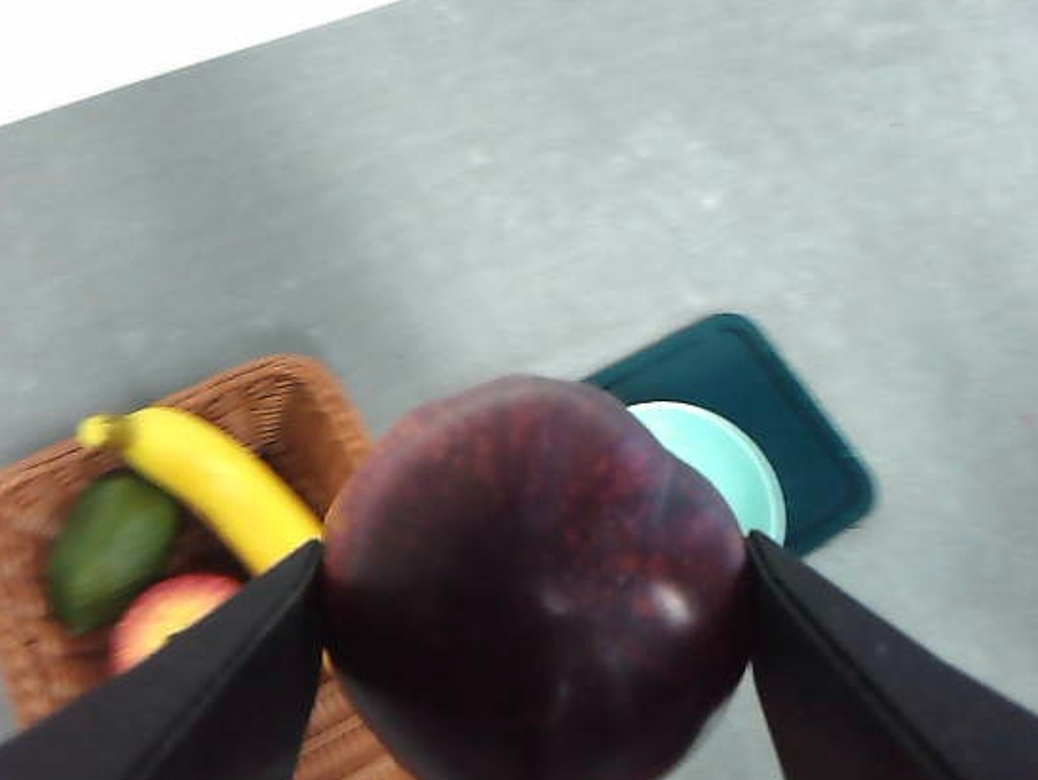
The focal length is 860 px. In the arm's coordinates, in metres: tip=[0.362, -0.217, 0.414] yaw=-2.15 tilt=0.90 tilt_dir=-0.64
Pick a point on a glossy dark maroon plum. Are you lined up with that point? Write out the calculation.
Glossy dark maroon plum: at (535, 590)
Where the gripper would land, going straight down: (546, 560)
Offset right in the image ≈ -0.002 m
Offset up in the image ≈ -0.011 m
Image right, in the arm's axes = (cos(yaw), sin(yaw)) = (cos(-2.15), sin(-2.15)) = (-0.547, -0.837)
Image up, in the arm's axes = (-sin(yaw), cos(yaw)) = (0.837, -0.547)
Move = offset right · image right + offset up · image up = -0.002 · (-0.547, -0.837) + (-0.011) · (0.837, -0.547) = (-0.008, 0.008) m
Goal = tip + move = (0.362, -0.217) + (-0.008, 0.008) = (0.354, -0.209) m
Distance to move = √((-0.008)² + 0.008²) = 0.011 m
Lined up (within 0.02 m)? 0.011 < 0.02, so yes
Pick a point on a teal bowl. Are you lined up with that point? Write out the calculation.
Teal bowl: at (725, 468)
Where the gripper would land, going straight down: (546, 560)
Offset right in the image ≈ 0.136 m
Offset up in the image ≈ 0.167 m
Image right, in the arm's axes = (cos(yaw), sin(yaw)) = (cos(-2.15), sin(-2.15)) = (-0.547, -0.837)
Image up, in the arm's axes = (-sin(yaw), cos(yaw)) = (0.837, -0.547)
Move = offset right · image right + offset up · image up = 0.136 · (-0.547, -0.837) + 0.167 · (0.837, -0.547) = (0.065, -0.205) m
Goal = tip + move = (0.362, -0.217) + (0.065, -0.205) = (0.427, -0.422) m
Distance to move = √(0.065² + (-0.205)²) = 0.215 m
Lined up (within 0.02 m)? 0.215 ≥ 0.02, so no
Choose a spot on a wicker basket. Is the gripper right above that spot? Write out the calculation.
Wicker basket: at (288, 398)
Where the gripper would land, going straight down: (546, 560)
Offset right in the image ≈ -0.119 m
Offset up in the image ≈ 0.192 m
Image right, in the arm's axes = (cos(yaw), sin(yaw)) = (cos(-2.15), sin(-2.15)) = (-0.547, -0.837)
Image up, in the arm's axes = (-sin(yaw), cos(yaw)) = (0.837, -0.547)
Move = offset right · image right + offset up · image up = -0.119 · (-0.547, -0.837) + 0.192 · (0.837, -0.547) = (0.226, -0.005) m
Goal = tip + move = (0.362, -0.217) + (0.226, -0.005) = (0.588, -0.222) m
Distance to move = √(0.226² + (-0.005)²) = 0.226 m
Lined up (within 0.02 m)? 0.226 ≥ 0.02, so no
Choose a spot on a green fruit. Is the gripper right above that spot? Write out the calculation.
Green fruit: at (109, 545)
Where the gripper would land, going straight down: (546, 560)
Offset right in the image ≈ -0.190 m
Offset up in the image ≈ 0.102 m
Image right, in the arm's axes = (cos(yaw), sin(yaw)) = (cos(-2.15), sin(-2.15)) = (-0.547, -0.837)
Image up, in the arm's axes = (-sin(yaw), cos(yaw)) = (0.837, -0.547)
Move = offset right · image right + offset up · image up = -0.190 · (-0.547, -0.837) + 0.102 · (0.837, -0.547) = (0.189, 0.103) m
Goal = tip + move = (0.362, -0.217) + (0.189, 0.103) = (0.551, -0.114) m
Distance to move = √(0.189² + 0.103²) = 0.215 m
Lined up (within 0.02 m)? 0.215 ≥ 0.02, so no
